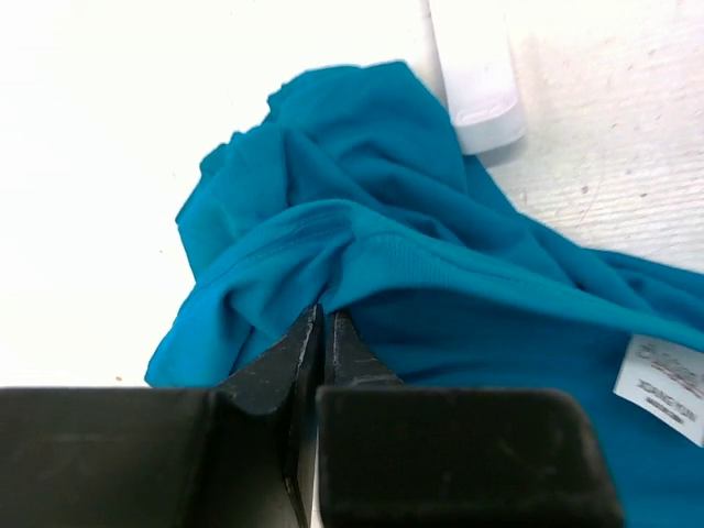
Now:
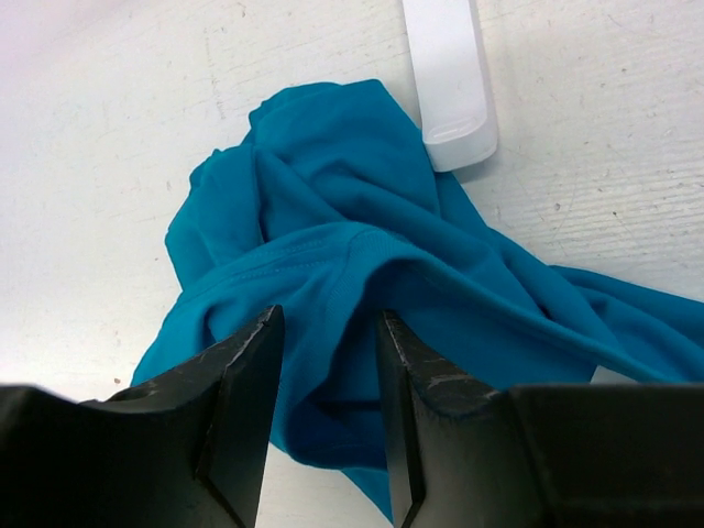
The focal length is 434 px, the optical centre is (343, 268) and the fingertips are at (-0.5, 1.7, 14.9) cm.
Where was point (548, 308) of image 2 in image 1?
[586, 287]
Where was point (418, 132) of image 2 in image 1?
[446, 114]
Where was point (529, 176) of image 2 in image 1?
[556, 160]
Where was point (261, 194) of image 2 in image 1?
[288, 174]
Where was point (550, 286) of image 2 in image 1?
[586, 267]
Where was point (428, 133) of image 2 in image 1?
[456, 115]
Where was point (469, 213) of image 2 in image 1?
[496, 198]
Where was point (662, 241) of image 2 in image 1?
[692, 222]
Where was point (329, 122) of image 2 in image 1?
[356, 103]
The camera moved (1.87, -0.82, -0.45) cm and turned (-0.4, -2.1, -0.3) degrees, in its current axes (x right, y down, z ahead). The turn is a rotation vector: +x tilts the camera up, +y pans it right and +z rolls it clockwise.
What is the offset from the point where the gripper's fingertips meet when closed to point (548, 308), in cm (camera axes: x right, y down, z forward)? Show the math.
Match in image 1: (586, 287)
Lens distortion: small
With the camera's turn undone = (586, 287) rotated by (0.4, 2.1, 0.3) degrees = (607, 286)
Parallax in x = 607 - 548 = 59 px
Pixels from centre = 607 - 343 = 264 px
Depth = (focal length * move right - pixels from centre * move ahead) / parallax = (434 * 1.87 - 264 * (-0.45)) / 59 = (811.58 - (-118.8)) / 59 = 930.38 / 59 = 15.8 cm
Right of the camera = (x - centre x) * depth / focal length = (548 - 343) * 15.8 / 434 = 7.5 cm
Down from the camera = (y - centre y) * depth / focal length = (308 - 268) * 15.8 / 434 = 1.5 cm
From the fingertips = (right, down, depth) - fingertips = (7.5, 1.5, 15.8) - (-0.5, 1.7, 14.9) = (8.0, -0.2, 0.9) cm
If I closed now, would that point be between the fingertips? no
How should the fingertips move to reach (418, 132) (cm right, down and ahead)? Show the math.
Match in image 1: (446, 114)
Lens distortion: small
With the camera's turn undone = (446, 114) rotated by (0.4, 2.1, 0.3) degrees = (464, 110)
Parallax in x = 464 - 418 = 46 px
Pixels from centre = 464 - 343 = 121 px
Depth = (focal length * move right - pixels from centre * move ahead) / parallax = (434 * 1.87 - 121 * (-0.45)) / 46 = (811.58 - (-54.45)) / 46 = 866.03 / 46 = 18.8 cm
Right of the camera = (x - centre x) * depth / focal length = (418 - 343) * 18.8 / 434 = 3.2 cm
Down from the camera = (y - centre y) * depth / focal length = (132 - 268) * 18.8 / 434 = -5.9 cm
From the fingertips = (right, down, depth) - fingertips = (3.2, -5.9, 18.8) - (-0.5, 1.7, 14.9) = (3.7, -7.6, 3.9) cm
If I closed now, would that point be between the fingertips? no
